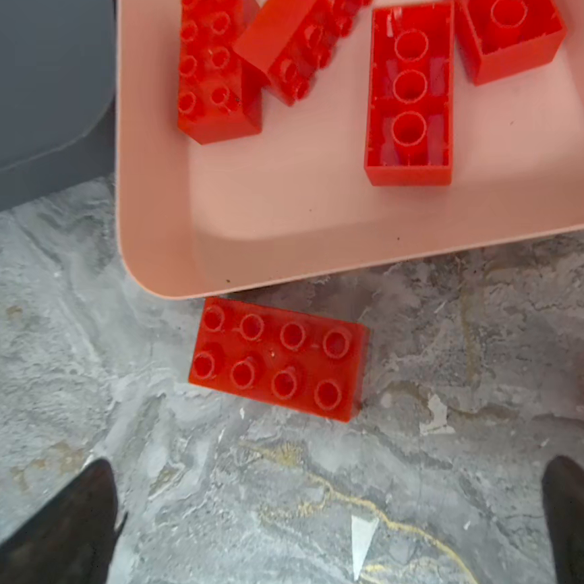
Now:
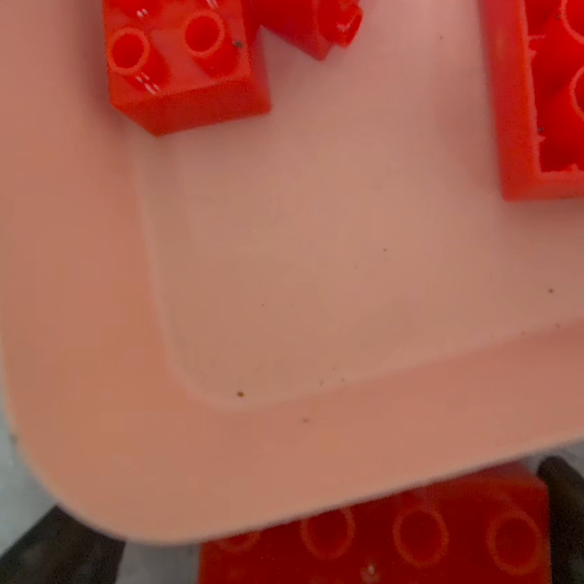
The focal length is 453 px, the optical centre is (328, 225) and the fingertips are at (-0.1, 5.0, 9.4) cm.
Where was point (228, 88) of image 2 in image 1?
[233, 120]
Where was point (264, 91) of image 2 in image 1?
[258, 123]
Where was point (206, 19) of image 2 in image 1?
[222, 87]
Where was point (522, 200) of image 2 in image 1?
[381, 185]
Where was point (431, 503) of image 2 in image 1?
[299, 321]
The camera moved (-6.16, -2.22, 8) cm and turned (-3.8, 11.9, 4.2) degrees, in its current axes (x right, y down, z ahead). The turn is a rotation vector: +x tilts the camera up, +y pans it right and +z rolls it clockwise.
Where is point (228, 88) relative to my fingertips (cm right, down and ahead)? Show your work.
Same point in image 1: (233, 120)
Lens distortion: small
With the camera's turn undone = (233, 120) rotated by (3.8, -11.9, -4.2) degrees = (116, 91)
Shift in x = 116 - 228 = -112 px
Pixels from centre = 116 - 328 = -212 px
Depth = (focal length × move right - pixels from centre × move ahead) / shift = (453 × (-6.16) - (-212) × 8) / (-112) = (-2790.48 - (-1696)) / (-112) = -1094.48 / (-112) = 9.8 cm
Right of the camera ≈ -2.1 cm
Down from the camera ≈ -2.8 cm
Offset = (right, down, depth) - fingertips = (-2.1, -2.8, 9.8) - (-0.1, 5.0, 9.4) = (-2.0, -7.8, 0.4) cm
Would the fingertips close on that exact spot? no
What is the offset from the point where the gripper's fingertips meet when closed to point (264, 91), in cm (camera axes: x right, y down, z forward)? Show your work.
Same point in image 1: (258, 123)
Lens distortion: small
With the camera's turn undone = (258, 123) rotated by (3.8, -11.9, -4.2) degrees = (146, 93)
Shift in x = 146 - 264 = -118 px
Pixels from centre = 146 - 328 = -182 px
Depth = (focal length × move right - pixels from centre × move ahead) / shift = (453 × (-6.16) - (-182) × 8) / (-118) = (-2790.48 - (-1456)) / (-118) = -1334.48 / (-118) = 11.3 cm
Right of the camera ≈ -1.6 cm
Down from the camera ≈ -3.1 cm
Offset = (right, down, depth) - fingertips = (-1.6, -3.1, 11.3) - (-0.1, 5.0, 9.4) = (-1.5, -8.1, 1.9) cm
Would the fingertips close on that exact spot? no
